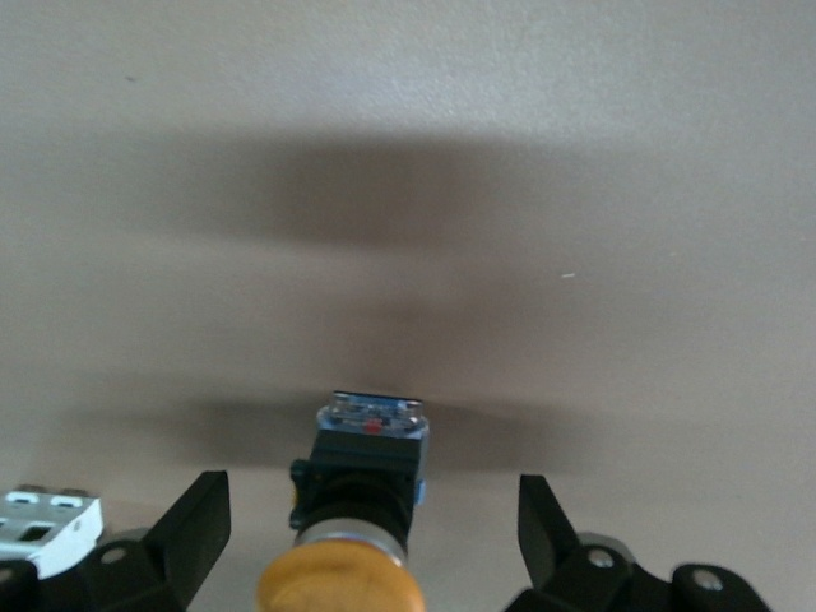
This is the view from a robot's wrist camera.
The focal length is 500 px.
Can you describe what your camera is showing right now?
A push-button switch with a yellow cap lies on a plain pale surface between two black gripper fingers, with part of a white device at the left edge.
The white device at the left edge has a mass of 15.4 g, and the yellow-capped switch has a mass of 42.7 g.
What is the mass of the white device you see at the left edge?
The white device has a mass of 15.4 g.
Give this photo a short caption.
Yellow push button between gripper fingers
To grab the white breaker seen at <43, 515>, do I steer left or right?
left
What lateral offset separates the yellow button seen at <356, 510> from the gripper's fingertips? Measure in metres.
0.003 m left
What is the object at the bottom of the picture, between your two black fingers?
It is a push-button switch with a round yellow cap, a metal collar and a black body.
